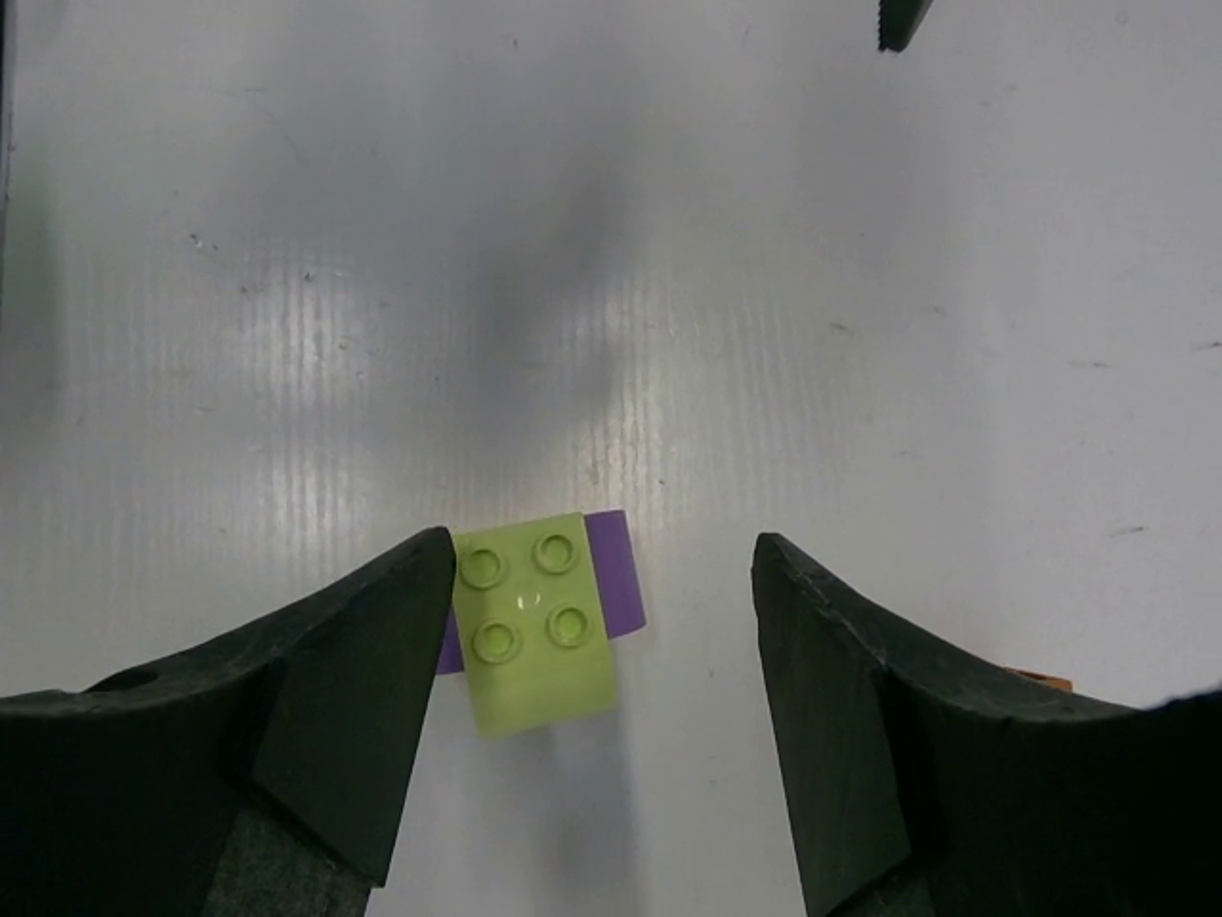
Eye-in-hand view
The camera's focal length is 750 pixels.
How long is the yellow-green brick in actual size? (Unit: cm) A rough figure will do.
4 centimeters
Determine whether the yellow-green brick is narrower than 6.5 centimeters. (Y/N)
Y
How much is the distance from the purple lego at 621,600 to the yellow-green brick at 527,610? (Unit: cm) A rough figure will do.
3 centimeters
